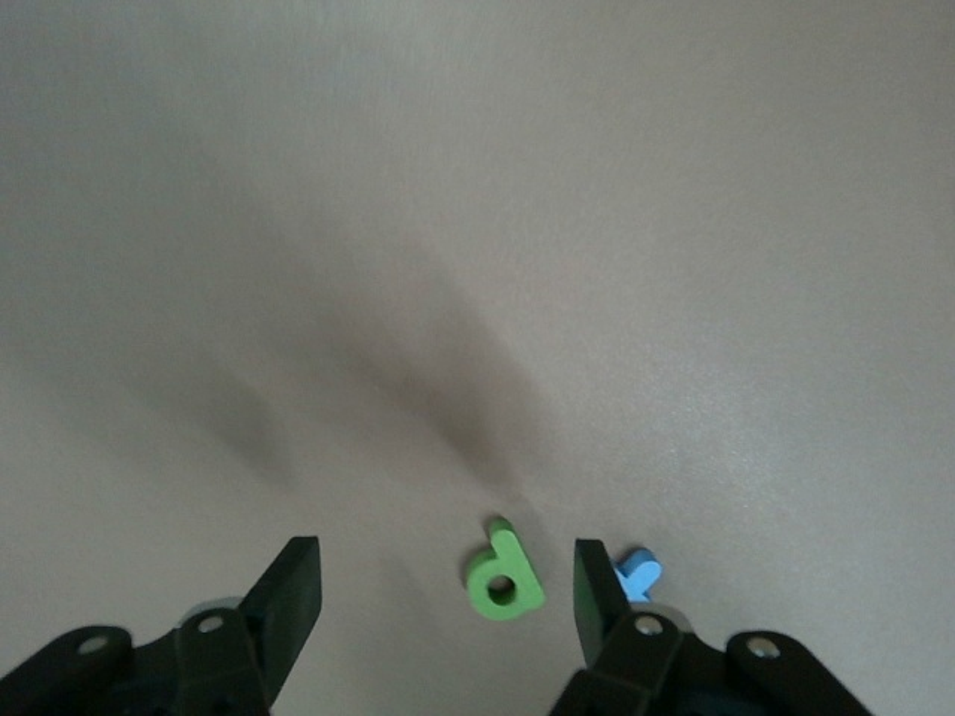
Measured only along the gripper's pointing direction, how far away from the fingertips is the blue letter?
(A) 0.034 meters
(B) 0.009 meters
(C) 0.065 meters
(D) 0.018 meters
A

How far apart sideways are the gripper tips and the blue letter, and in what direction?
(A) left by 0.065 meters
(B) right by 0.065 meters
B

